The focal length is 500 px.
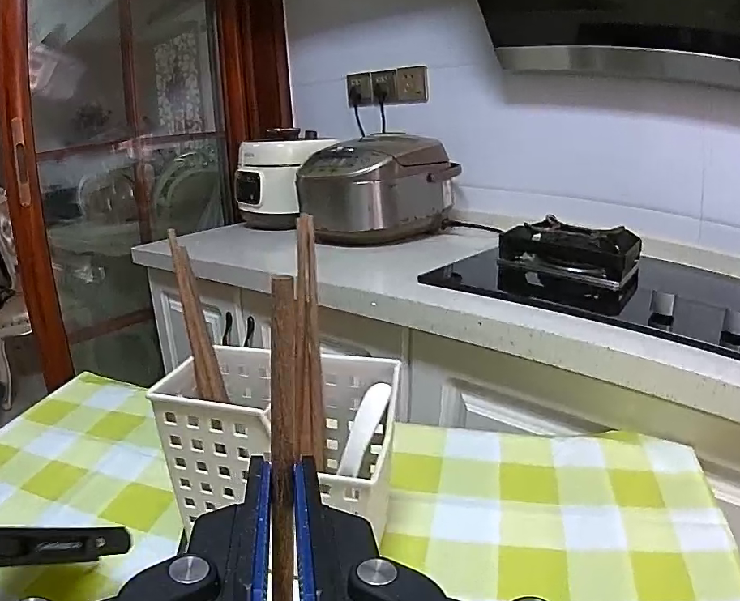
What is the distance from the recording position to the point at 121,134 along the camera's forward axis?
120.5cm

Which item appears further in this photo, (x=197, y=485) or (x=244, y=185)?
(x=244, y=185)

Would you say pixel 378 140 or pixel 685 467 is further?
pixel 378 140

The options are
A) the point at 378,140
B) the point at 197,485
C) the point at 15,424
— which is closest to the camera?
the point at 197,485

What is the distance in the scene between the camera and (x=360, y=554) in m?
0.084

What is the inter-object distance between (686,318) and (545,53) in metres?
0.622

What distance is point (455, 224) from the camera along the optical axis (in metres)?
1.193

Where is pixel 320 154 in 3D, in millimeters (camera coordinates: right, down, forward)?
(-96, -308, 1020)

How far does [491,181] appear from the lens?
1.164 meters

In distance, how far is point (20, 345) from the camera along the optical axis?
2.140 m

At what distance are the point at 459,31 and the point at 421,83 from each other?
0.177 m

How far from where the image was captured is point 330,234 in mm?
992

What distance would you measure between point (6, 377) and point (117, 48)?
5.459ft

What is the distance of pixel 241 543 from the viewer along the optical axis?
3.26 inches

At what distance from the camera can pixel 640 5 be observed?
2.278 ft

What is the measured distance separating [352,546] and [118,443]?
1.609 ft

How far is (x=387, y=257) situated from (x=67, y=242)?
2.777ft

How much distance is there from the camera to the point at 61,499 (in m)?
0.380

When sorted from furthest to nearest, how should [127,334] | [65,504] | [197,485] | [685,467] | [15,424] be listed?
[127,334]
[15,424]
[685,467]
[65,504]
[197,485]

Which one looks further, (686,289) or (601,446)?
(686,289)

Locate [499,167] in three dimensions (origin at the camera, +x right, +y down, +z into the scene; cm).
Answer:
(31.4, -31.7, 114.0)

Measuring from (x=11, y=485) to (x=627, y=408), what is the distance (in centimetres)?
67.1

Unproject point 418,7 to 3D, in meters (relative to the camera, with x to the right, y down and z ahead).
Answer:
(0.154, -0.751, 1.129)
